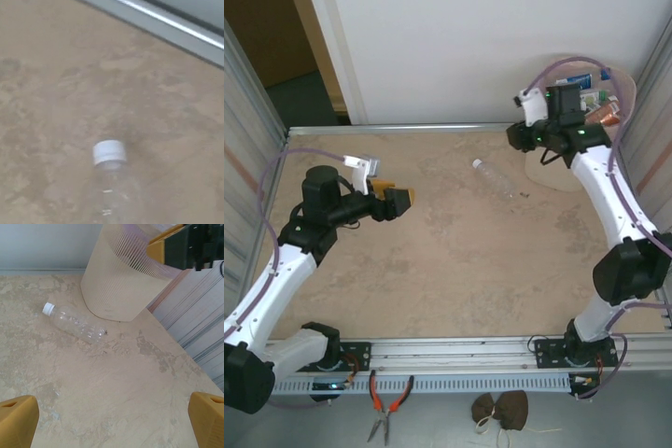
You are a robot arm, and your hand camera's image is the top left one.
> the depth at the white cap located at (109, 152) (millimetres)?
359
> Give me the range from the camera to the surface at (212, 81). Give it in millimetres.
448
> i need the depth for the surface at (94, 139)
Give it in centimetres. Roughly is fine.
41
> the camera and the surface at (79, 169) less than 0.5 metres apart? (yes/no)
Yes
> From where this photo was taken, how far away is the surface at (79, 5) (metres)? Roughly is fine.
0.50
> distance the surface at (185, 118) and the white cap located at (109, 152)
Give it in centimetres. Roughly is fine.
11
